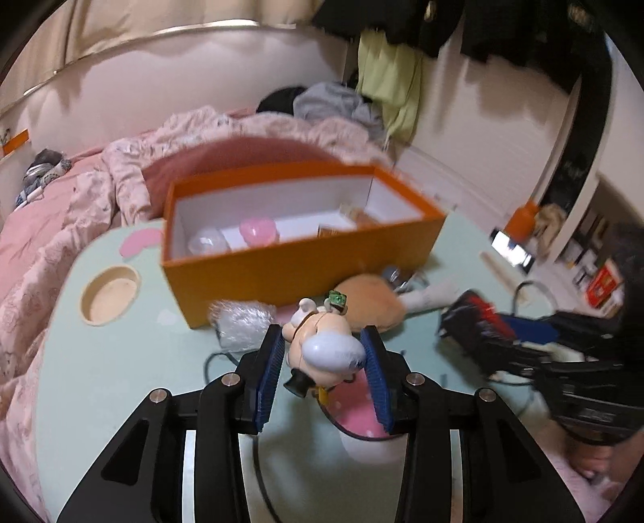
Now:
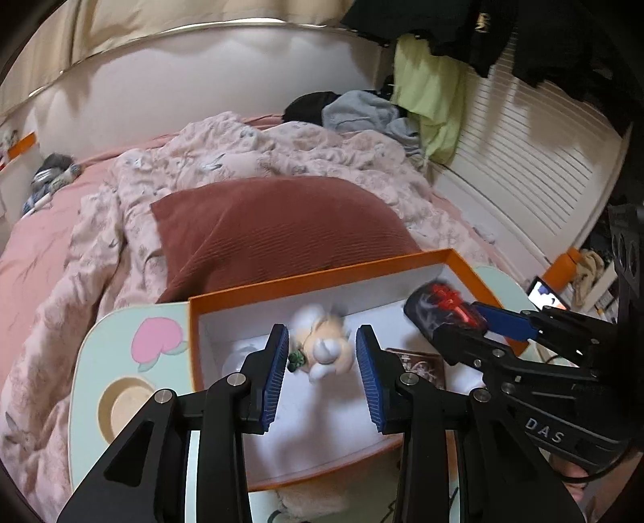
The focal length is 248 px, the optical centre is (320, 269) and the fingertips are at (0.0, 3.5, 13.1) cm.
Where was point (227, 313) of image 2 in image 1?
[199, 199]
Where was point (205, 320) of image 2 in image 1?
[180, 205]
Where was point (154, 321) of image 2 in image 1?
[139, 232]
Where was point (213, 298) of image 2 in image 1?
[187, 185]
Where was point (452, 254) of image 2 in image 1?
[378, 169]
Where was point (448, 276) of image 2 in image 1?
[378, 187]
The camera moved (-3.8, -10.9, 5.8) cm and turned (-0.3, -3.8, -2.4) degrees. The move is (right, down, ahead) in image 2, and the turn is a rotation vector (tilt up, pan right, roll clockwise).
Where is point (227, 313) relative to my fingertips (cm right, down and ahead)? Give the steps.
Same point in image 1: (199, 199)
Lens distortion: too large to triangulate
Depth by eye ≈ 17.2 cm
Right of the camera ≈ -6.8 cm
Down from the camera ≈ 3.2 cm
Offset = (right, down, depth) - fingertips = (-6.8, 3.2, 17.2) - (0.0, 3.5, 13.1) = (-6.8, -0.3, 4.1) cm
Between the fingers? no
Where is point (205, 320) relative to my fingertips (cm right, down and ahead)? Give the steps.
Same point in image 1: (180, 205)
Lens distortion: too large to triangulate
Depth by eye ≈ 16.8 cm
Right of the camera ≈ -8.6 cm
Down from the camera ≈ 3.8 cm
Offset = (right, down, depth) - fingertips = (-8.6, 3.8, 16.8) - (0.0, 3.5, 13.1) = (-8.6, 0.3, 3.7) cm
Between the fingers? no
